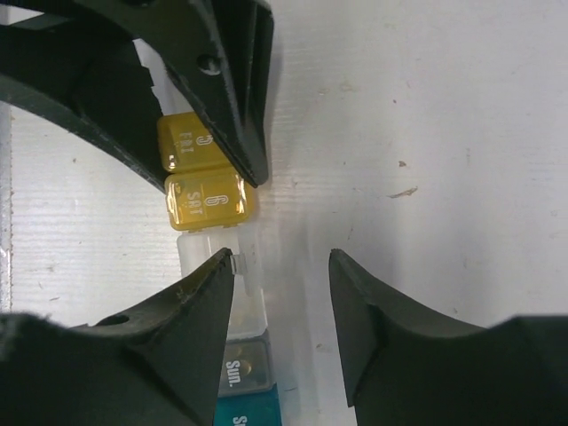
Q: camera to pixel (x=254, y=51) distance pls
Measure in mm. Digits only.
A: 158
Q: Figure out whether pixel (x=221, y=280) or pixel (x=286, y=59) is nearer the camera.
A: pixel (x=221, y=280)
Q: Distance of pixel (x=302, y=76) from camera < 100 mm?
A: no
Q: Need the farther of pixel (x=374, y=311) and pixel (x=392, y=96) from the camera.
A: pixel (x=392, y=96)
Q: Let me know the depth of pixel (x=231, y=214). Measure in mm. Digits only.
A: 173
